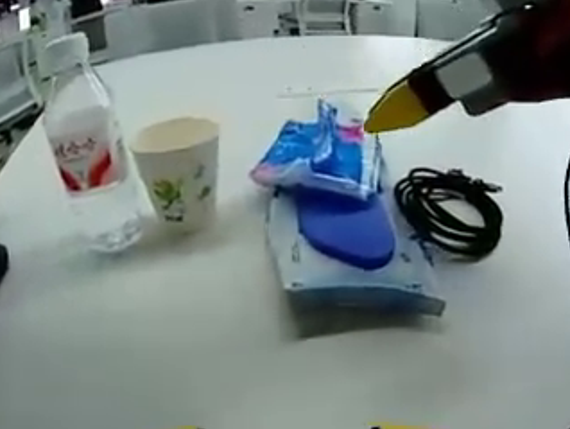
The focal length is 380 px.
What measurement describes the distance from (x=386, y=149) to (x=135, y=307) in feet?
1.071

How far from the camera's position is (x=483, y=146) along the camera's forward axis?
461mm

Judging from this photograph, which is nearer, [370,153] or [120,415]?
[120,415]

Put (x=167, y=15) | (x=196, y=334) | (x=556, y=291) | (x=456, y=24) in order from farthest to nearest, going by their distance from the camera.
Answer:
(x=456, y=24)
(x=167, y=15)
(x=556, y=291)
(x=196, y=334)

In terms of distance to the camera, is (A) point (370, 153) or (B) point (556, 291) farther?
(A) point (370, 153)

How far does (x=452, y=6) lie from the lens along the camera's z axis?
5.060 ft

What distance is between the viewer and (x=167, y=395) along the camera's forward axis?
191mm

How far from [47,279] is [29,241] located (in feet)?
0.240

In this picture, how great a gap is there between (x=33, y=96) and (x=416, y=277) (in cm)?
276.1

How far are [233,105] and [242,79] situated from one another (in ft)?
0.503

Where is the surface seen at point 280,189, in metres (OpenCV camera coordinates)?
(-0.004, -0.022, 0.332)

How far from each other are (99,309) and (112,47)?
3.506 ft

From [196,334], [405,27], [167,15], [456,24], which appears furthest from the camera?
[405,27]

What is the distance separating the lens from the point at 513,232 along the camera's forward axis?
0.310 metres

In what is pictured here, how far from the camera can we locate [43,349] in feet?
0.698

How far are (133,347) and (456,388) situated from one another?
20.2 centimetres

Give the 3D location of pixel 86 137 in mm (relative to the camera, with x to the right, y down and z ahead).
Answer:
(-135, -57, 232)

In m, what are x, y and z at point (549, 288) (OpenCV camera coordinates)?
(0.217, 0.053, 0.252)

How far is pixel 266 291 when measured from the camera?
25.7cm

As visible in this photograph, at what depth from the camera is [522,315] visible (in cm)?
23.1

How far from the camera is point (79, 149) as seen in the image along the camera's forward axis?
23.4cm

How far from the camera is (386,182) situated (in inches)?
13.96
